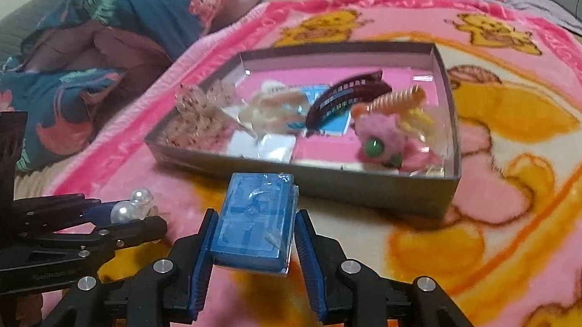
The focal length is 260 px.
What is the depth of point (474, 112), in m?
0.196
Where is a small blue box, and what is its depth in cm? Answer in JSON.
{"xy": [255, 227], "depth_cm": 10.1}
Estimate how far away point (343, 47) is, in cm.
31.8
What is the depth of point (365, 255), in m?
0.146
